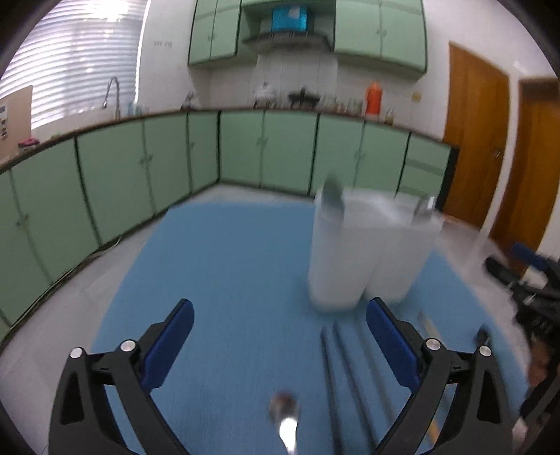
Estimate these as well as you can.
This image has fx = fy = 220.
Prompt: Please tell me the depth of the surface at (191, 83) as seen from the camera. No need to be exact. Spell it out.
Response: One hundred seventy-nine centimetres

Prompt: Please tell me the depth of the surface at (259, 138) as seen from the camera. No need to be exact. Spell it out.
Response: One hundred seventy-three centimetres

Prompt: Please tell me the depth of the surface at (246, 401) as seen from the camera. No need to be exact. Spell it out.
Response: Fourteen centimetres

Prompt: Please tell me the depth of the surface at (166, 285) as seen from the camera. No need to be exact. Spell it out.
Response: Twenty-five centimetres

